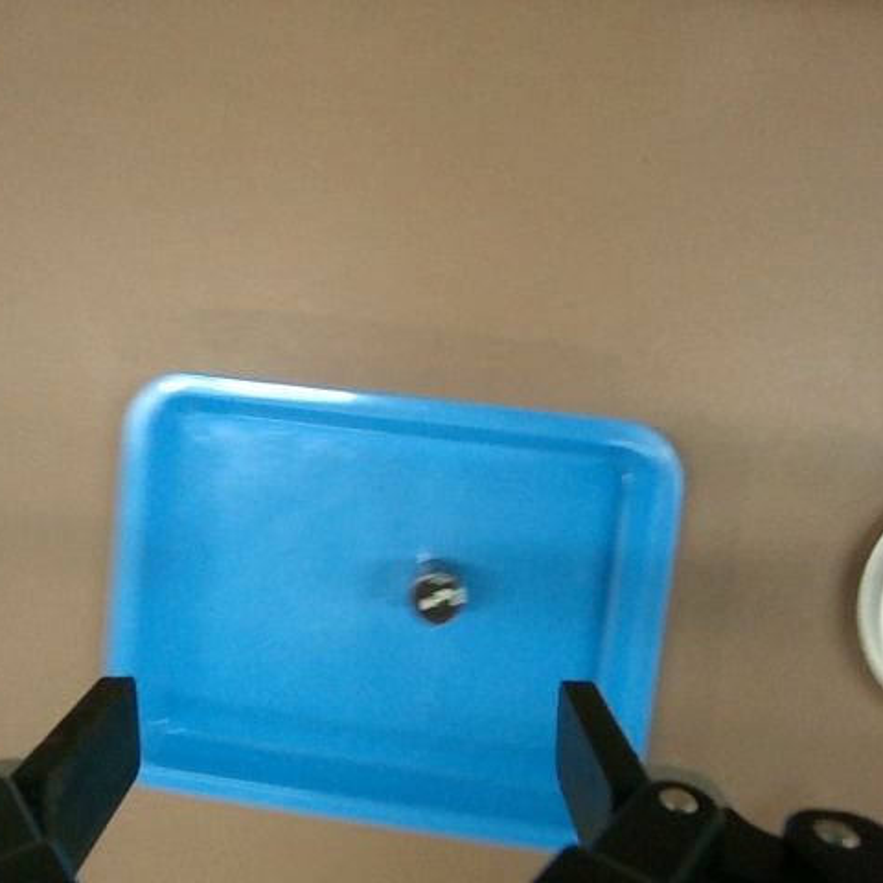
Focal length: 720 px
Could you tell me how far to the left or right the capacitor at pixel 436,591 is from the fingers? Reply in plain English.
Something like 1.4 inches to the right.

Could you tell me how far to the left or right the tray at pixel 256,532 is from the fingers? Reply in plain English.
Something like 3.1 inches to the left.

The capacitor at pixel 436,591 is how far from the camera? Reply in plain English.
16.0 inches or so.

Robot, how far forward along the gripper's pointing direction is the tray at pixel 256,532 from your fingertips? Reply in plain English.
11.7 inches from the fingertips.

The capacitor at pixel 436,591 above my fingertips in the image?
Yes.

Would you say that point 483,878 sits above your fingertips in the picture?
No.

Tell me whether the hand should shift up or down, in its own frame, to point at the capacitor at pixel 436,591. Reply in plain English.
You'd move down.

